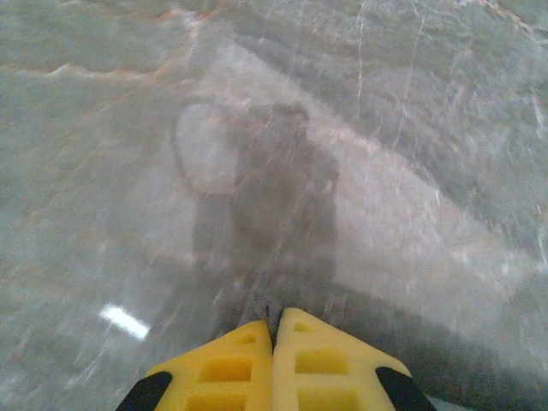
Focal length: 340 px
Between the point at <26, 60> and the point at <383, 372>, the lens is nearest to the point at <383, 372>.
From the point at <247, 294> to the point at <335, 288> it is 3.3 centimeters.
The point at <335, 288> lies at roughly 12.8 centimeters from the camera.
The camera is separated from the point at <66, 147> by 11.7 centimeters.
Looking through the camera, the point at <247, 294> is about 12.8 centimeters away.
The picture puts the point at <158, 227> at a depth of 12.2 centimeters.
